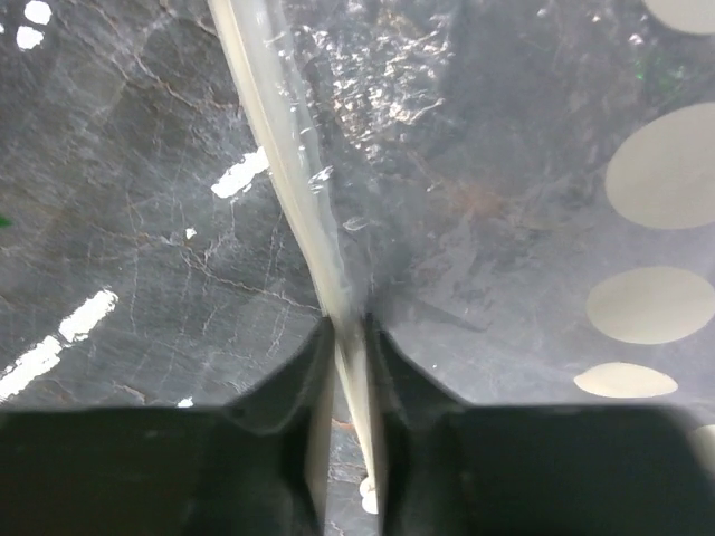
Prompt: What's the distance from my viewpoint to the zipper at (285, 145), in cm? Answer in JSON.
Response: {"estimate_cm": 12.3}

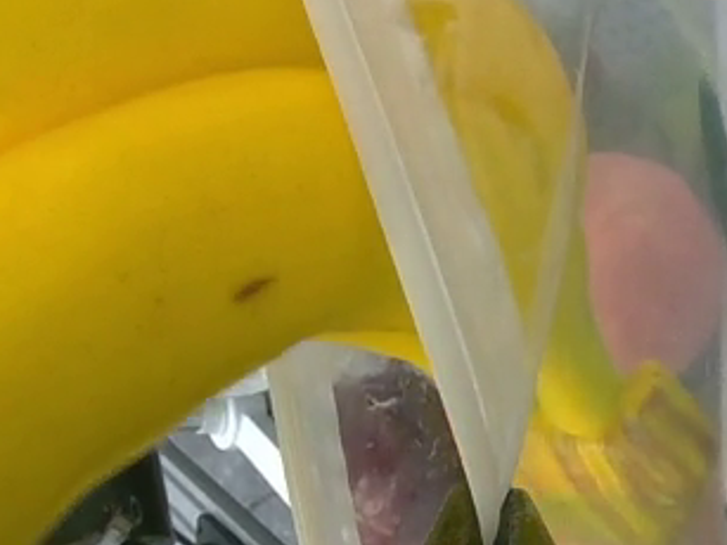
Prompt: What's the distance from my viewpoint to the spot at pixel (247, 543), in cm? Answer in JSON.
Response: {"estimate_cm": 76.7}

